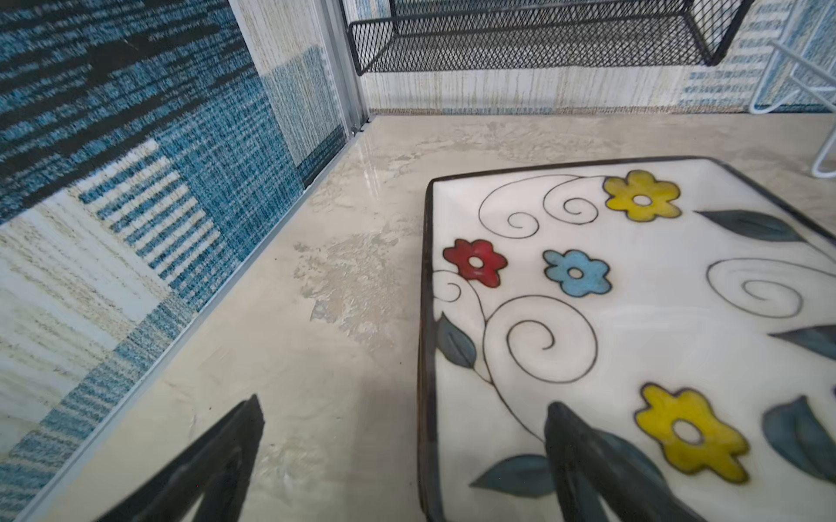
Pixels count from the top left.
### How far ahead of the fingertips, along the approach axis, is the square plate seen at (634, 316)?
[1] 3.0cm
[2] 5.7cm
2

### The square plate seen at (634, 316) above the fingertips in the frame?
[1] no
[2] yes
2

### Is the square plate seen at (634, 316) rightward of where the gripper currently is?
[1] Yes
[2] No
1

